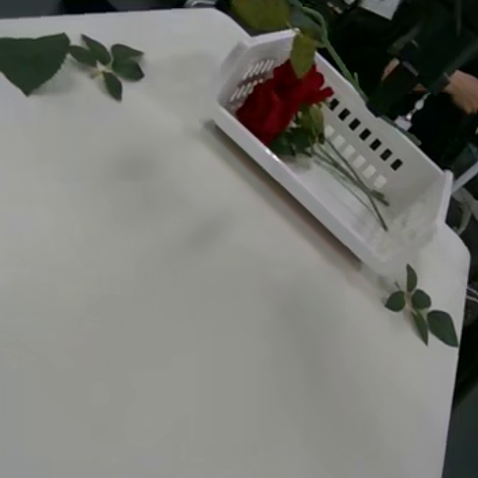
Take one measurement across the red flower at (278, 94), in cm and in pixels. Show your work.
Physical size ≈ 6.4 cm
Edge pixels: (267, 80), (295, 115)
Apparent size = √((295 - 267)² + (115 - 80)²) = 45 px
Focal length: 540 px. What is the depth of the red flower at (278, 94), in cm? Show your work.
Depth = focal length × physical size / apparent size = 540 × 6.4 / 45 = 76.8 cm
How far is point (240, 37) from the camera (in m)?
1.060
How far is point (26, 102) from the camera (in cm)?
55.6
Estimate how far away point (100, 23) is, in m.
0.754
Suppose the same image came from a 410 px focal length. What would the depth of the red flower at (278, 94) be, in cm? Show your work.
Depth = focal length × physical size / apparent size = 410 × 6.4 / 45 = 58.3 cm
